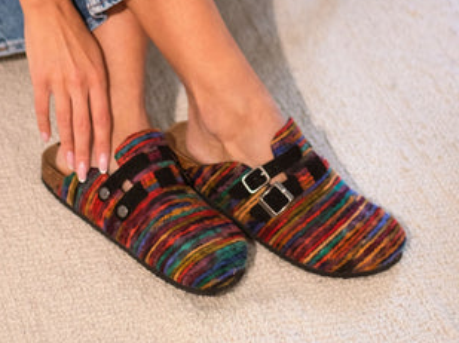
- What size is the multicolored striped clog @ 297,208 along its longest edge? No need to be exact. Tell me briefly.
- 24 centimetres or so.
- How wide should I open the fingers to get around the multicolored striped clog @ 297,208? No need to be exact. Tell me briefly.
- About 9 centimetres, judging by the image.
